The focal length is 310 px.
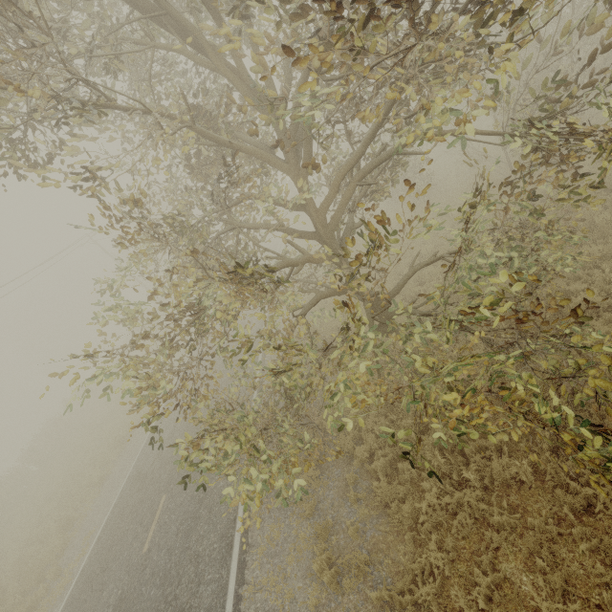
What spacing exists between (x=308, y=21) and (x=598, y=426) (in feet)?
18.6

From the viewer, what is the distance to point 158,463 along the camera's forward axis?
12789 mm

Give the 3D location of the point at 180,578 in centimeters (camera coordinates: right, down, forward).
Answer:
(-320, 691, 778)

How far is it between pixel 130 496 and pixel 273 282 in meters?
13.0

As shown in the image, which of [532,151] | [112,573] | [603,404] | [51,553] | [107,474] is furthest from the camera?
[107,474]

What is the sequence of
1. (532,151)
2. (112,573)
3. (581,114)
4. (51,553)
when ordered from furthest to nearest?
(51,553) > (581,114) > (112,573) > (532,151)

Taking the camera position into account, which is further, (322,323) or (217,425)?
(322,323)

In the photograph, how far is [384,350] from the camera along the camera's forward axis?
392cm

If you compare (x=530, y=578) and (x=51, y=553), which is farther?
(x=51, y=553)

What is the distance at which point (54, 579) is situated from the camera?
11242 millimetres

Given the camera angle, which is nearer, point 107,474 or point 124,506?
point 124,506

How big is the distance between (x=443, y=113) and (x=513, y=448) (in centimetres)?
619

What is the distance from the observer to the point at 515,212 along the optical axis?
4957 millimetres

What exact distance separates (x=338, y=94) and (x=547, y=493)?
6425mm

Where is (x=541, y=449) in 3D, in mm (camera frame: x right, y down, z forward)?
(4279, 2612, 5555)

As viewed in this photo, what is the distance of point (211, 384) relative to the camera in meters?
15.6

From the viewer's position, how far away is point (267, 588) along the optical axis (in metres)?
6.53

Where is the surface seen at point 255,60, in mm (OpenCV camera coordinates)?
(-688, -3360, 4191)

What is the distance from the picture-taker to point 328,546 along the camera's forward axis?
21.3 feet

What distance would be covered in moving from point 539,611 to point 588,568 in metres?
0.91

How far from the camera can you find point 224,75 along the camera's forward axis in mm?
5363

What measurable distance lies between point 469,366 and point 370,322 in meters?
2.56

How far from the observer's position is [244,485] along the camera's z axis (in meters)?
4.14
